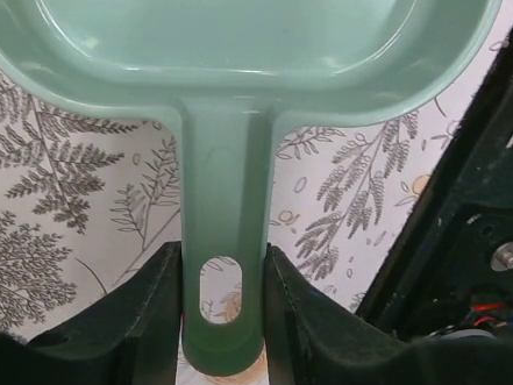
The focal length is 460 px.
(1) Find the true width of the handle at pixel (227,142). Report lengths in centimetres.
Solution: Looks like 2.3 cm.
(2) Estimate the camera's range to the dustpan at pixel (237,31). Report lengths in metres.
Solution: Close to 0.135 m.
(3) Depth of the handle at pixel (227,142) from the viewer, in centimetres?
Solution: Maybe 11.9 cm.
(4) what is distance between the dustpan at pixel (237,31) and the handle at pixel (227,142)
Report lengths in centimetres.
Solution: Estimated: 3.9 cm.
